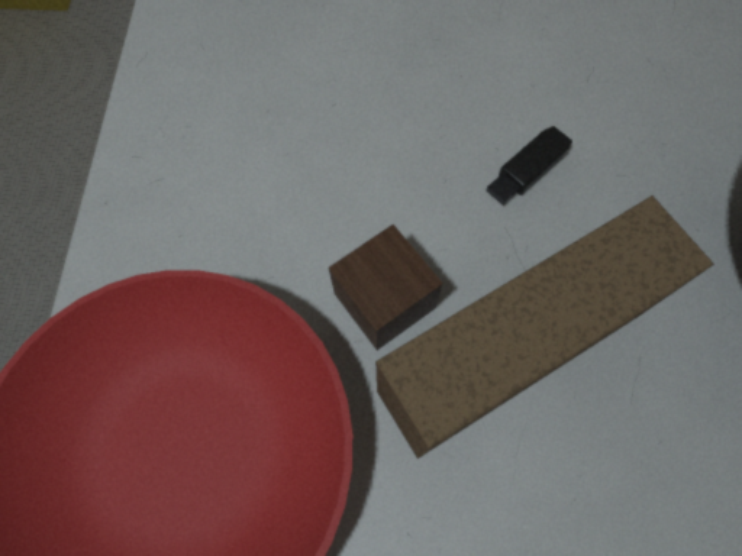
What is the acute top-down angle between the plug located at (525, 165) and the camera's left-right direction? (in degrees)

43

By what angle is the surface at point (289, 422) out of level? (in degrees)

30

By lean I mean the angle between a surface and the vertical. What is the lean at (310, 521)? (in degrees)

41

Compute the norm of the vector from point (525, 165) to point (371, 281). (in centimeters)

11

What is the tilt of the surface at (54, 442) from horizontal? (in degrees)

35

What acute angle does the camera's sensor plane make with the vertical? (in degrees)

69

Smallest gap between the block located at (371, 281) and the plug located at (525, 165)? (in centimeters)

6

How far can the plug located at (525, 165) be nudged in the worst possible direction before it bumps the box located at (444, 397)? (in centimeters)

5

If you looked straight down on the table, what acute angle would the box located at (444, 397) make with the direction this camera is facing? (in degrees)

61

